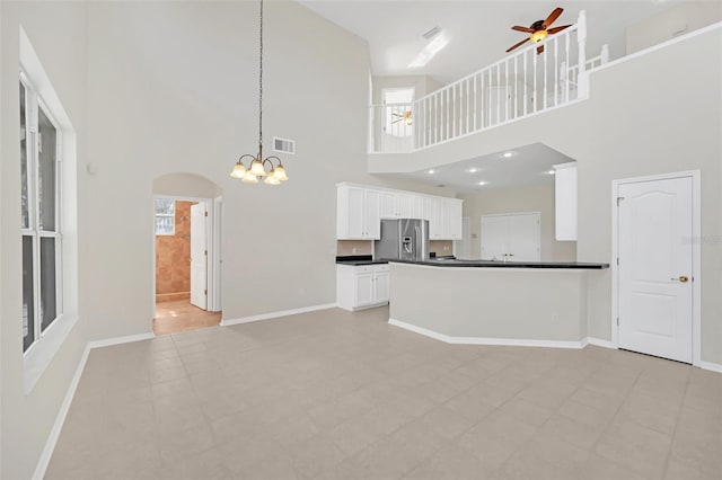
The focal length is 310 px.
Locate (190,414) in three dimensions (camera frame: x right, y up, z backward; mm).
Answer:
(-1297, -1323, -2383)

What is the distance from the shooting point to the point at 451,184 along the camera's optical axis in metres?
7.79

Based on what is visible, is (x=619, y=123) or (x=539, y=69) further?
(x=539, y=69)

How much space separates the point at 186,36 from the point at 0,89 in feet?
13.5

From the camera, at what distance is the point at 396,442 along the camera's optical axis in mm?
2033

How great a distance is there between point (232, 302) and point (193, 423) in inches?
109

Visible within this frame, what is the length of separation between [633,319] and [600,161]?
1.93m

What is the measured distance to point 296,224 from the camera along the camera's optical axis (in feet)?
18.5

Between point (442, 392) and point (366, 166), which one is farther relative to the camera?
point (366, 166)

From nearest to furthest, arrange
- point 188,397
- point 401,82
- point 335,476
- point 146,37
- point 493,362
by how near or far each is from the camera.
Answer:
1. point 335,476
2. point 188,397
3. point 493,362
4. point 146,37
5. point 401,82

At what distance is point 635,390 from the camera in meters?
2.73

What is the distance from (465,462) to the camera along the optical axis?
1.84 m

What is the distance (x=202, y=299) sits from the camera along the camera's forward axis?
6082mm

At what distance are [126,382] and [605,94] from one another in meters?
6.14

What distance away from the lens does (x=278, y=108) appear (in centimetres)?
540

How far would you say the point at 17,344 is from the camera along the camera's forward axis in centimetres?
148

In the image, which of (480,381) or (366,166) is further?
(366,166)

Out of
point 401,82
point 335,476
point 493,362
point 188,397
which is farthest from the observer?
point 401,82

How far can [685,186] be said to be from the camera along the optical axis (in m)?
3.35

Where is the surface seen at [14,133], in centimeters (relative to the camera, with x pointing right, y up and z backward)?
(-164, 50, -148)

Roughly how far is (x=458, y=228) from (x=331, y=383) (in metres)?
6.42

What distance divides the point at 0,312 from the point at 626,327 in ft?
17.3

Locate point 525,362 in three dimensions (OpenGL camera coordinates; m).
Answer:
(1.74, -1.30, -3.34)
